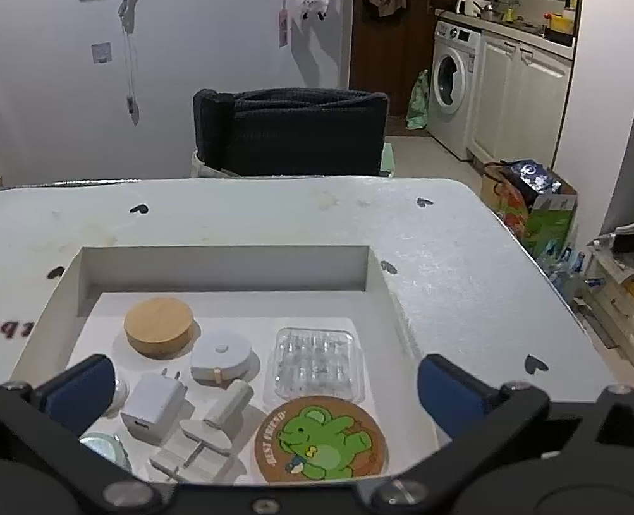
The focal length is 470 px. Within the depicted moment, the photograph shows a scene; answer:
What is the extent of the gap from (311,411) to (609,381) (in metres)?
0.303

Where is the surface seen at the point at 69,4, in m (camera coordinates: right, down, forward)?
(-0.649, -0.683, 1.002)

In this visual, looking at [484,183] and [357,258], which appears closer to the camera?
[357,258]

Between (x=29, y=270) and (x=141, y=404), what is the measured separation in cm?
28.9

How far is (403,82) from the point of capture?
3226 millimetres

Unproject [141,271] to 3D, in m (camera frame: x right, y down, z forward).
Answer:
(-0.186, 0.016, 0.478)

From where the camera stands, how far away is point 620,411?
7.6 cm

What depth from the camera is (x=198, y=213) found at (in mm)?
632

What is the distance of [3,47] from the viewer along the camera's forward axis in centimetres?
102.5

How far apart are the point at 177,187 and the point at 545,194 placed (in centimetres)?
146.4

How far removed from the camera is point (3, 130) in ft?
3.787

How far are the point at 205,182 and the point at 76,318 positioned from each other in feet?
1.123

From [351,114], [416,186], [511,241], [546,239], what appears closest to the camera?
[511,241]

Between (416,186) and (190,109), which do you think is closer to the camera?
(416,186)

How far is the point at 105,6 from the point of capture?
1027 millimetres

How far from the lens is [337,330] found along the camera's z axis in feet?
1.481

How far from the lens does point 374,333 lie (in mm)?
446

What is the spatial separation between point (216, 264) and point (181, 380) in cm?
14.2

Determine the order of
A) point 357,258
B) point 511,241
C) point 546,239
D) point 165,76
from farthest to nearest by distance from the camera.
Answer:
point 546,239 → point 165,76 → point 511,241 → point 357,258

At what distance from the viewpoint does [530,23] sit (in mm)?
2420

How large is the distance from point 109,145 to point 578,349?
1.259 meters

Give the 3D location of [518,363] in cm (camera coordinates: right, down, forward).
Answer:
(19.8, 10.4, 42.4)

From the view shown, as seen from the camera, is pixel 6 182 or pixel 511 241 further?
pixel 6 182
